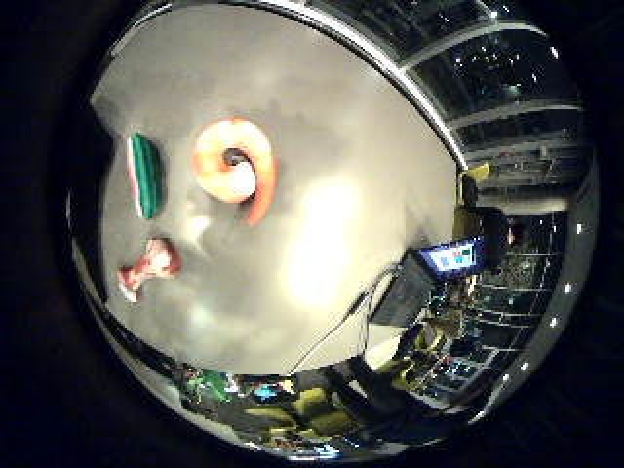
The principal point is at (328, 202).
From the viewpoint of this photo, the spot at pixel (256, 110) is 22.1 cm away.
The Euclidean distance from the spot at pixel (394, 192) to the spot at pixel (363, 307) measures 32.8 cm.
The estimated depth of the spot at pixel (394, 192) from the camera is 38.9 cm.
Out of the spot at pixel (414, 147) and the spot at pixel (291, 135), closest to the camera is the spot at pixel (291, 135).
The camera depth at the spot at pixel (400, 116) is 42.9 cm.
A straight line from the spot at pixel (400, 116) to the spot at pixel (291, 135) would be 38.8 cm long.
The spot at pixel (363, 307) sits 32.3 cm from the camera.
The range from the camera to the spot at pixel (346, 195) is 30.8 cm.
